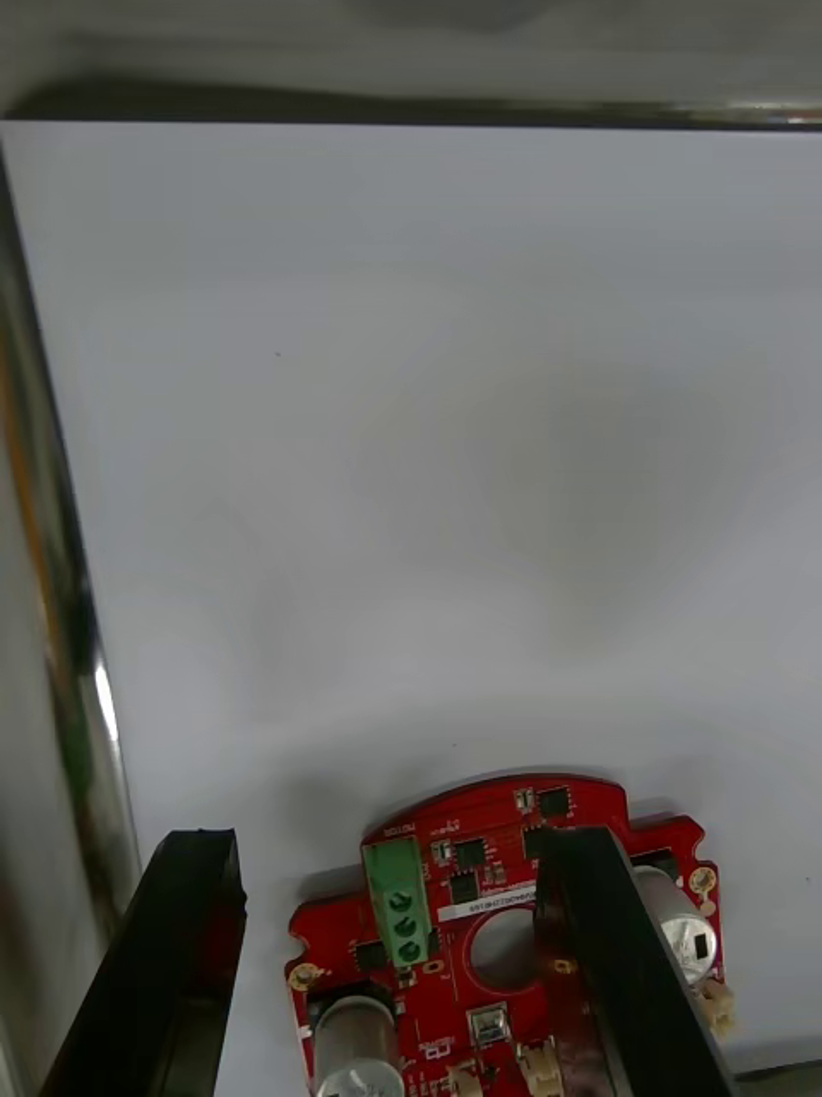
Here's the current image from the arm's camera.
Depth estimate for the round red circuit board located at (x=499, y=892), please. Answer in m.
0.133m
How broad is the green block located at (x=398, y=895) in m?
0.010m
How far is the round red circuit board located at (x=499, y=892) away from the green block located at (x=398, y=895) in m?
0.025m
